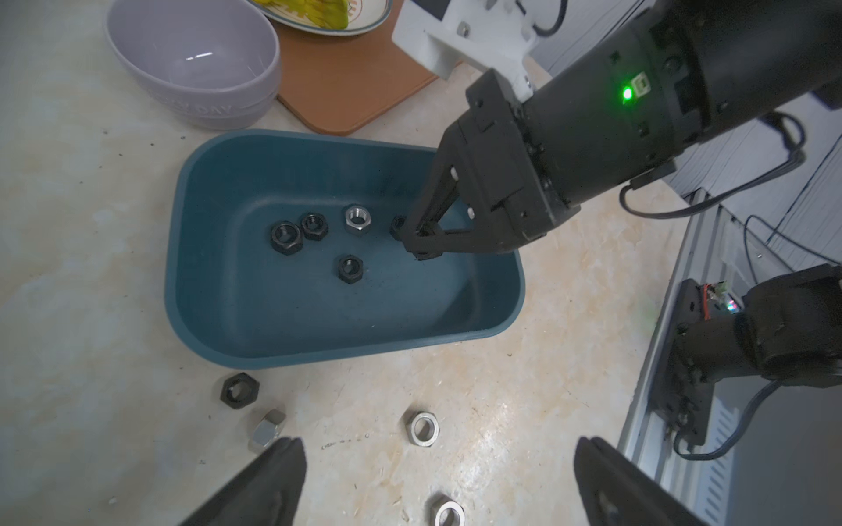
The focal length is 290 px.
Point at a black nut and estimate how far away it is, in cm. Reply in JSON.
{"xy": [241, 388], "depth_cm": 21.0}
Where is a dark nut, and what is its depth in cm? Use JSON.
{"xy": [314, 222], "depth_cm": 26.7}
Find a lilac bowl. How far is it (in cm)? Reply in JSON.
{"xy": [200, 51], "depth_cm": 26.7}
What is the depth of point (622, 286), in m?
0.373
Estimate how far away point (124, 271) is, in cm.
21.5
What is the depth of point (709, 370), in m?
0.326
